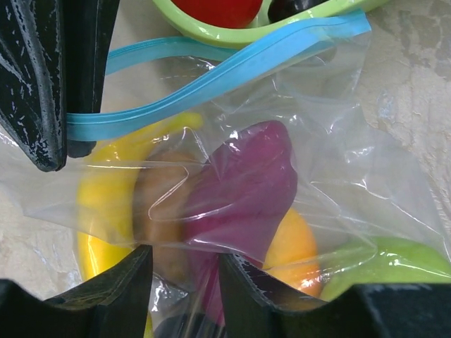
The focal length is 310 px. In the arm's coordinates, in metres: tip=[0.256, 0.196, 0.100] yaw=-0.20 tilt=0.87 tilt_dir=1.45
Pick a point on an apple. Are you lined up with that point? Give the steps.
Apple: pixel (403, 262)
Where the gripper would land if lowered straight down: (186, 244)
Offset right in the image: about 0.149 m
Offset up in the image: about -0.020 m
Image right, in the arm's axes = (cos(yaw), sin(yaw)) = (cos(-0.20), sin(-0.20)) = (0.980, -0.199)
Image up, in the arm's axes = (-sin(yaw), cos(yaw)) = (0.199, 0.980)
Move = offset right * image right + offset up * image up = 0.149 * (0.980, -0.199) + (-0.020) * (0.199, 0.980) = (0.142, -0.049) m
Goal = tip + move = (0.256, 0.196) + (0.142, -0.049) = (0.398, 0.147) m
Length of the move = sqrt(0.142^2 + (-0.049)^2) = 0.150 m
Lined up (within 0.02 m)? 0.150 >= 0.02, so no
